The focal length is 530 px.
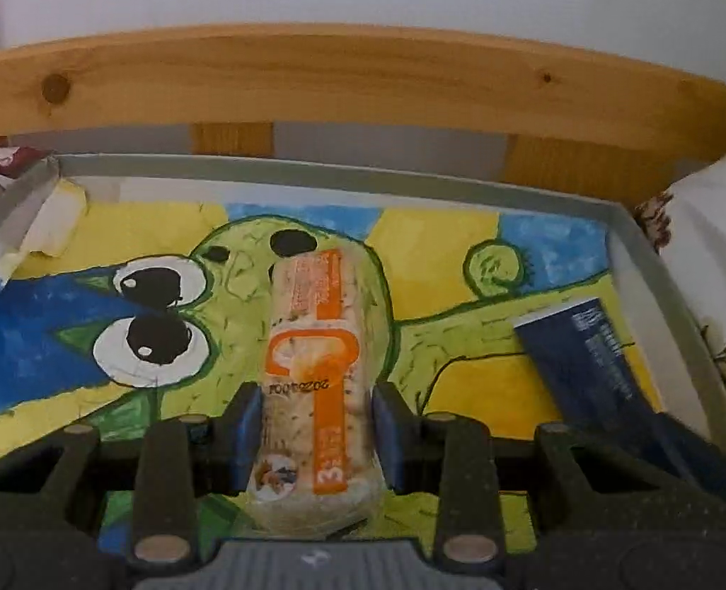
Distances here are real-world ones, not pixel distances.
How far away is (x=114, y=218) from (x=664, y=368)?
0.307 m

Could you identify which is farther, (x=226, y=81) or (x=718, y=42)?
(x=718, y=42)

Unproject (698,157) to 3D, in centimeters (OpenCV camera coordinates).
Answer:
(22.8, -8.8, 29.3)

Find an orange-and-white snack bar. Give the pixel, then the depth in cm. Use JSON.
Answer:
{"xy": [316, 343], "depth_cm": 16.5}

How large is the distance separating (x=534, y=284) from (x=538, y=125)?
9.5 centimetres

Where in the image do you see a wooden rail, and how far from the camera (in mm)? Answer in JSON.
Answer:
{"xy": [313, 74], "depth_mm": 266}

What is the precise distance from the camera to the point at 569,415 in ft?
0.677

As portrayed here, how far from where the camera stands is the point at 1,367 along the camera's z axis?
19.9 centimetres

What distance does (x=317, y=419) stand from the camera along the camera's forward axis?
14.2 centimetres

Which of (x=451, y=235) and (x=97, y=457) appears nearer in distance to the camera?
(x=97, y=457)

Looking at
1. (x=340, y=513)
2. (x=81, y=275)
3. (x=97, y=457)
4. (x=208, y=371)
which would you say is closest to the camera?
(x=97, y=457)

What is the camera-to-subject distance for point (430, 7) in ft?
1.009

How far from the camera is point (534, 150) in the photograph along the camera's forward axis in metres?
0.295

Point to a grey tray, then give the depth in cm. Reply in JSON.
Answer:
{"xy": [659, 266], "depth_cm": 24.1}

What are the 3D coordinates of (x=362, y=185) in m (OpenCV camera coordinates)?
(0.000, -0.062, 0.293)

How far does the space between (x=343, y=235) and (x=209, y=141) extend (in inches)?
3.75

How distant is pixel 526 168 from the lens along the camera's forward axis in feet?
0.990

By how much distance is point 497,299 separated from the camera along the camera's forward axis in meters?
0.262

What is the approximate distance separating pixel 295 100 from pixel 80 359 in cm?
17.6

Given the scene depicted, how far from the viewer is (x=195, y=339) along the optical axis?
229 millimetres
